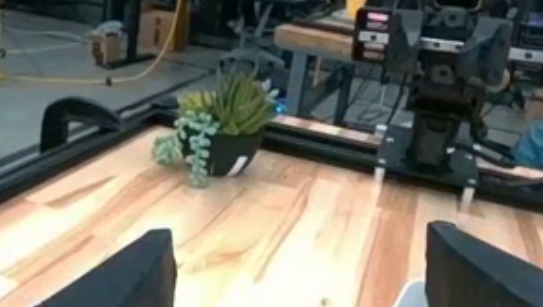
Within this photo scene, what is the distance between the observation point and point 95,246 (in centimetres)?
48.0

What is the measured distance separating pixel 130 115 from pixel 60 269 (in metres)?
0.36

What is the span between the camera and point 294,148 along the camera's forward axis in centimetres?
78.1

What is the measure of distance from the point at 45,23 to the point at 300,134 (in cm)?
485.7

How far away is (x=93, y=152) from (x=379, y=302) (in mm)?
361

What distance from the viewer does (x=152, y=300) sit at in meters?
0.09

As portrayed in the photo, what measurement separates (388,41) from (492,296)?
0.51 metres

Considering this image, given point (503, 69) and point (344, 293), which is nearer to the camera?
point (344, 293)

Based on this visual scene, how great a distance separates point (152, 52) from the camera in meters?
4.57

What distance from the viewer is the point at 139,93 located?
3751 millimetres

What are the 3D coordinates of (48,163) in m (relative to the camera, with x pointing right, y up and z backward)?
(-0.225, -0.010, -0.594)

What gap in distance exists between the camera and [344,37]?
1.95 metres

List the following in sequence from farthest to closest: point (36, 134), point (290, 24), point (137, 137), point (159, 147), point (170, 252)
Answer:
1. point (36, 134)
2. point (290, 24)
3. point (137, 137)
4. point (159, 147)
5. point (170, 252)

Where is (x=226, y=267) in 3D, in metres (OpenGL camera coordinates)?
(-0.037, -0.092, -0.484)

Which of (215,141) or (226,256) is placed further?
(215,141)

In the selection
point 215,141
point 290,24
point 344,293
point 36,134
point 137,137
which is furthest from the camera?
point 36,134

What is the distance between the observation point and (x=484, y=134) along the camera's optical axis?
763 mm

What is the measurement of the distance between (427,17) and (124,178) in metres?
0.34

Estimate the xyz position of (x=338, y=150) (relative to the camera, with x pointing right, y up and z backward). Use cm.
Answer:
(8.5, 0.4, -77.4)

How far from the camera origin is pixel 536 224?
682 millimetres

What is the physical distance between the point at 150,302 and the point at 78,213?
469mm

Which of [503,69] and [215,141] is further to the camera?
[215,141]

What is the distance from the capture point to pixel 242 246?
20.61 inches
